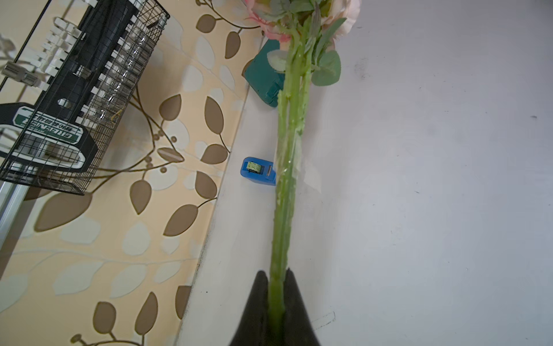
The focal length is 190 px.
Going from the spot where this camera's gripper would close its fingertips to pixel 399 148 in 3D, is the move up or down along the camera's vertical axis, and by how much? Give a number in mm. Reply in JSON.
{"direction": "up", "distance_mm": 91}

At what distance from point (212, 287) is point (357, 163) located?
1.639ft

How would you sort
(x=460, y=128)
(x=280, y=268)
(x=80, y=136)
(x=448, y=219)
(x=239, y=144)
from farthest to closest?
(x=239, y=144)
(x=80, y=136)
(x=460, y=128)
(x=448, y=219)
(x=280, y=268)

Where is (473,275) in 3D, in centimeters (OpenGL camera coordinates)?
(25.4, -12.2, -24.6)

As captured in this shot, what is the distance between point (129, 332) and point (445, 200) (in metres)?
0.790

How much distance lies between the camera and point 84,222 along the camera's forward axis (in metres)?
0.444

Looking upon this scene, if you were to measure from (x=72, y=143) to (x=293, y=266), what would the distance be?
0.464m

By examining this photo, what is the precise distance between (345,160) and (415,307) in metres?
0.244

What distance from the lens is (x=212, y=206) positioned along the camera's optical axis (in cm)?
66.6

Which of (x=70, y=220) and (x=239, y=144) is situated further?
(x=239, y=144)

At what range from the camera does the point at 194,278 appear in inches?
24.28

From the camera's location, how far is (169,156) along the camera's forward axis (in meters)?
0.561

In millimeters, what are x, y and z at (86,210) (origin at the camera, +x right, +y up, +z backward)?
(-437, -82, -445)

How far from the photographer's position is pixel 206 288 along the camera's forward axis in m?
0.565

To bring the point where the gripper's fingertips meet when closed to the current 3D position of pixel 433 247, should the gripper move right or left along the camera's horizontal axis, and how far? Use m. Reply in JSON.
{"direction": "right", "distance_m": 0.227}

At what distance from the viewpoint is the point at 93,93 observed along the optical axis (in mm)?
337

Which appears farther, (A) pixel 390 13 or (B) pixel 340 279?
(A) pixel 390 13

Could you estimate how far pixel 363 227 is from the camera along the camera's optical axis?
0.342 metres

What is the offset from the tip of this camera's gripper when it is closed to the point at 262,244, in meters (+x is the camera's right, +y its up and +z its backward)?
(-0.031, -0.116, -0.382)

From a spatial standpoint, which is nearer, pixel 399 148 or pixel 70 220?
pixel 399 148

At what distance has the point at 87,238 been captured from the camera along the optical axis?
0.451 m

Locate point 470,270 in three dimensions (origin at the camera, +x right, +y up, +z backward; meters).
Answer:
(0.252, -0.119, -0.249)

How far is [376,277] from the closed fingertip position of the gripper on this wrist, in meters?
0.291

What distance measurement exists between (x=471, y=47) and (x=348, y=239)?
0.362m

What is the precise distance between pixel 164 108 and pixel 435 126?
2.052ft

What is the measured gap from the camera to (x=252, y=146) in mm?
608

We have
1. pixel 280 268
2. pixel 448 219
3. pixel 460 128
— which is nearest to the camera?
pixel 280 268
